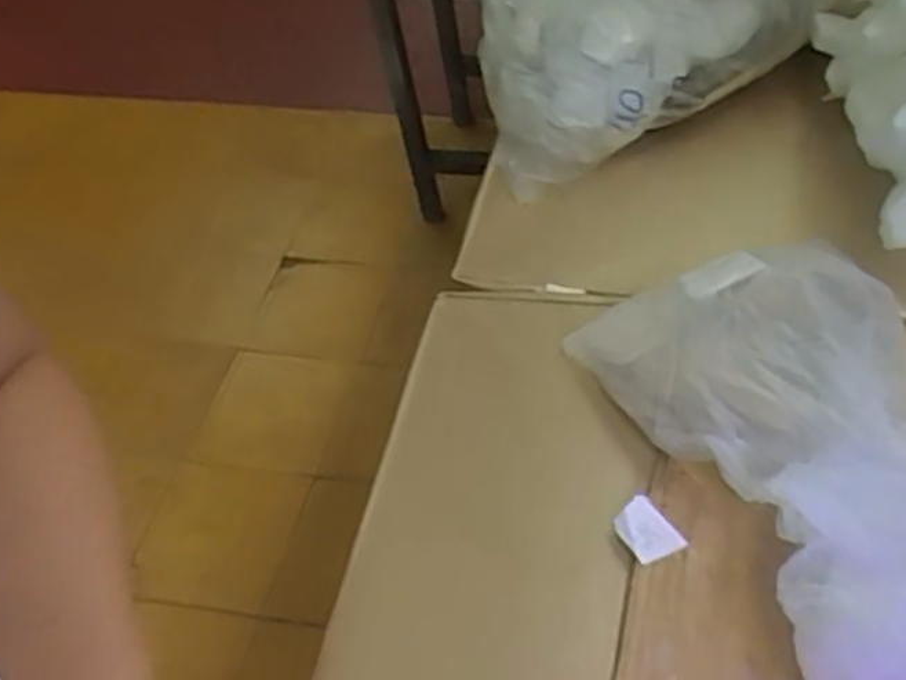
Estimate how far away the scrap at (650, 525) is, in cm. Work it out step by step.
Opposite edges: (632, 497), (681, 550)
Physical size ≈ 3.1 cm
Size in the image = √((681 - 632)² + (550 - 497)²) = 72 px
Focal length ≈ 930 px
Distance = focal length · physical size / size in the image = 930 · 3.1 / 72 = 40.0 cm
